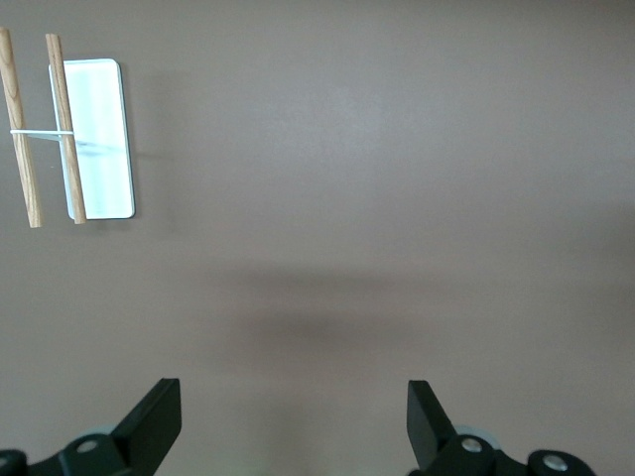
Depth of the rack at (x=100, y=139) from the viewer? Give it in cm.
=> 58.3 centimetres
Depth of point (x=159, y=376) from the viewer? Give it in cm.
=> 64.6 centimetres
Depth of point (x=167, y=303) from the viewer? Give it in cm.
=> 62.5 centimetres
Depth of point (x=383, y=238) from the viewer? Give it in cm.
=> 58.9 centimetres
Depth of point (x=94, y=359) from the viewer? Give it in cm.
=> 64.8 centimetres
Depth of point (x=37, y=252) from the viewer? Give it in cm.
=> 62.4 centimetres
